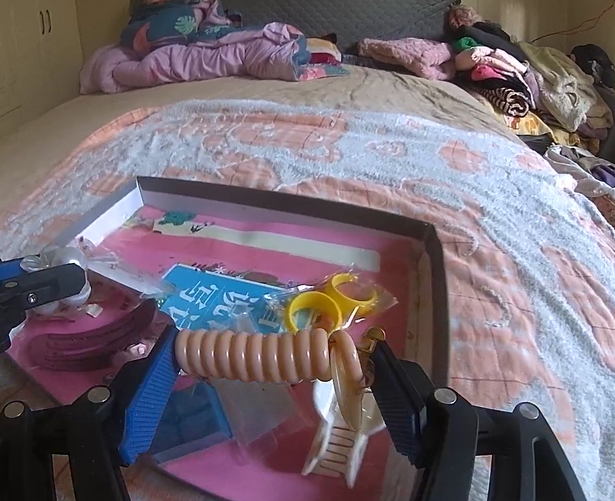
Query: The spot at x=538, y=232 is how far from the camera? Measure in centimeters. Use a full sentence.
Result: Along the camera's viewing axis, the spot at x=538, y=232 is 31.4 centimeters out.
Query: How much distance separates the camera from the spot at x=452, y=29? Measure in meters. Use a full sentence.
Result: The range from the camera to the spot at x=452, y=29 is 1.309 meters.
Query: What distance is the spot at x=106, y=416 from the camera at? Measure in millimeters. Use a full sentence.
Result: The camera sees the spot at x=106, y=416 at a depth of 57 millimeters.
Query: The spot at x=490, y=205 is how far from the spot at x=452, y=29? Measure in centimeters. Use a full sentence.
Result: The spot at x=452, y=29 and the spot at x=490, y=205 sit about 163.1 centimeters from each other.
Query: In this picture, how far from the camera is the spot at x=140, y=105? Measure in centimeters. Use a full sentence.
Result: The spot at x=140, y=105 has a depth from the camera of 81.6 centimeters.
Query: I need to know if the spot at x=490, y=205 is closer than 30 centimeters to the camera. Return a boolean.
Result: false
